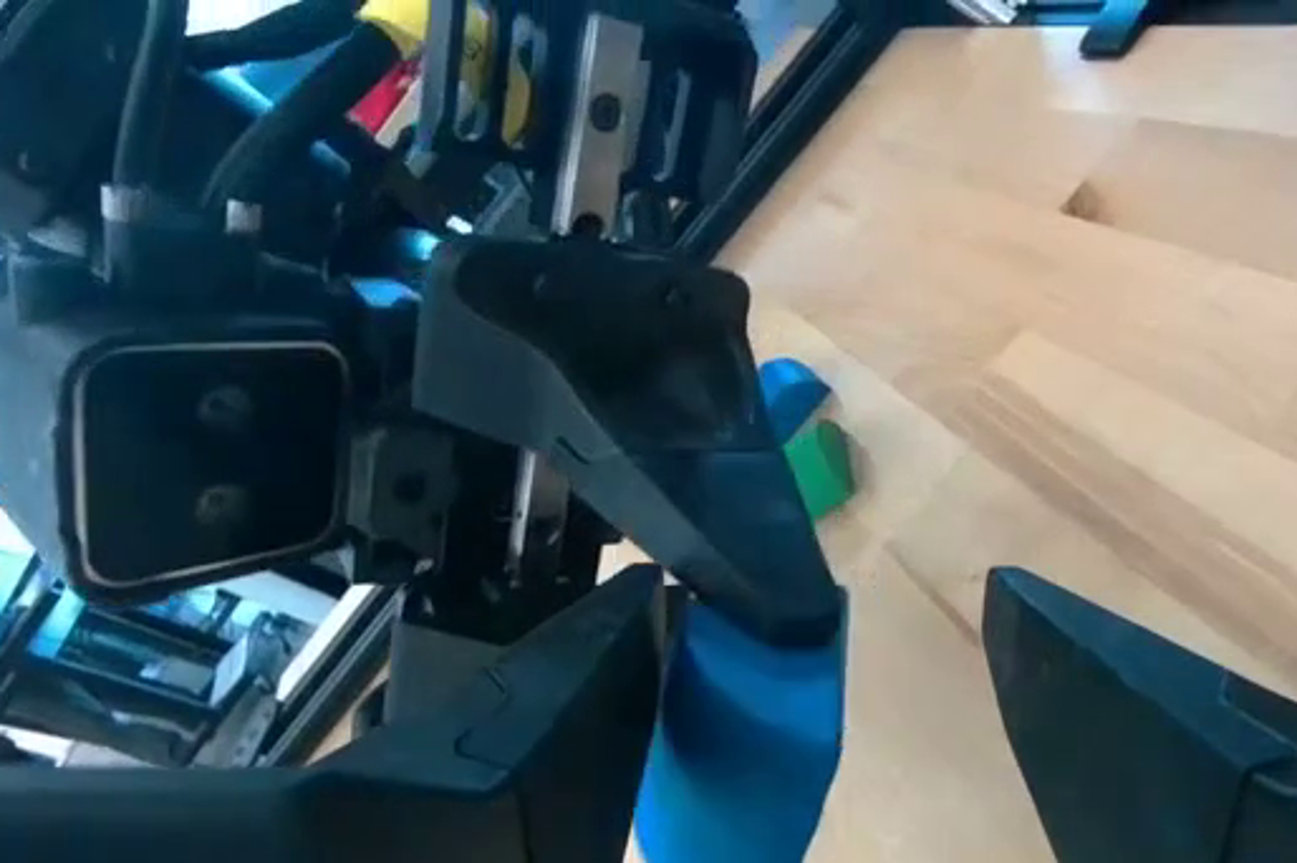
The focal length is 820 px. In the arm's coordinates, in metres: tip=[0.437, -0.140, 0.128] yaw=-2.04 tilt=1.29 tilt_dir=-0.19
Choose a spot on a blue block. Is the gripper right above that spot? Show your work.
Blue block: at (740, 770)
Where the gripper would land: (836, 605)
Error right in the image ≈ -0.010 m
Error up in the image ≈ -0.023 m
Image right, in the arm's axes = (cos(yaw), sin(yaw)) = (cos(-2.04), sin(-2.04)) = (-0.452, -0.892)
Image up, in the arm's axes = (-sin(yaw), cos(yaw)) = (0.892, -0.452)
Move = error right × image right + error up × image up = -0.010 × (-0.452, -0.892) + (-0.023) × (0.892, -0.452) = (-0.016, 0.019) m
New position = tip + move = (0.437, -0.140) + (-0.016, 0.019) = (0.421, -0.121) m
Distance to move = √((-0.016)² + 0.019²) = 0.025 m
Lined up (within 0.02 m)? 0.025 ≥ 0.02, so no
